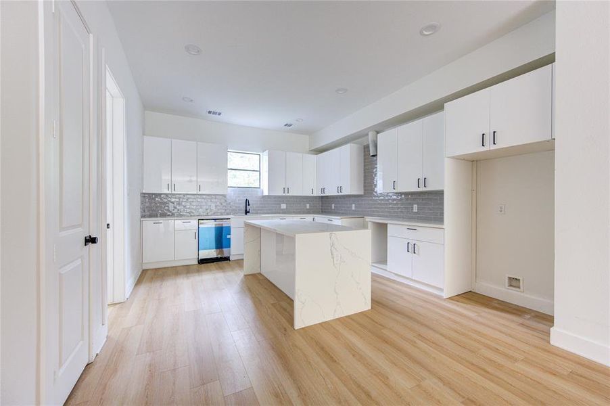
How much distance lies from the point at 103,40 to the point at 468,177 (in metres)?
4.06

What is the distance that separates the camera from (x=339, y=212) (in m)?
5.98

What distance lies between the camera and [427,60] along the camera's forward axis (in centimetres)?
291

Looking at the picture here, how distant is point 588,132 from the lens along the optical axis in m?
1.83

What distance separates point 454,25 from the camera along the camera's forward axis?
2330mm

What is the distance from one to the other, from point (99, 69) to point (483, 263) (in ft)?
14.6

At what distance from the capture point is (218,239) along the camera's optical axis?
476 centimetres

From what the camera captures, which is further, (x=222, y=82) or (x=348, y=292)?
(x=222, y=82)

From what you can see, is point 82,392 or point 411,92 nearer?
point 82,392

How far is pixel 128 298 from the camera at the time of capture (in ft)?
9.53

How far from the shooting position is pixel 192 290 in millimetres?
3213

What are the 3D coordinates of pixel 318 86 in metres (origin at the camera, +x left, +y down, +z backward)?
(-0.20, -1.69, -3.59)

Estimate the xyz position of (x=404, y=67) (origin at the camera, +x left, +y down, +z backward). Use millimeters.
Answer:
(-1231, -1674, -3055)

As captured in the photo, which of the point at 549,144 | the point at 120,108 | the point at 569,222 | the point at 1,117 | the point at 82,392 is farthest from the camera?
the point at 120,108

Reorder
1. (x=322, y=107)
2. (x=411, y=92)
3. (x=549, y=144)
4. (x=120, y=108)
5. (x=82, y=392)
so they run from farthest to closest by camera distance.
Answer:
(x=322, y=107), (x=411, y=92), (x=120, y=108), (x=549, y=144), (x=82, y=392)

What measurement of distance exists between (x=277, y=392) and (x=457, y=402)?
1.03 metres

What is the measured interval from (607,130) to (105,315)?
4028 millimetres

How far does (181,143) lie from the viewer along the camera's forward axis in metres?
4.61

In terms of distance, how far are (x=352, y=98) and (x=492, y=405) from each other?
3852 mm

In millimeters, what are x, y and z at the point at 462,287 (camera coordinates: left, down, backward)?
(-1996, 1073, -3127)

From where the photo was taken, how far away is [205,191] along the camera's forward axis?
4.85m

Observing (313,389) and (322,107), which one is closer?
(313,389)

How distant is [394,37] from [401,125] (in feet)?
5.64
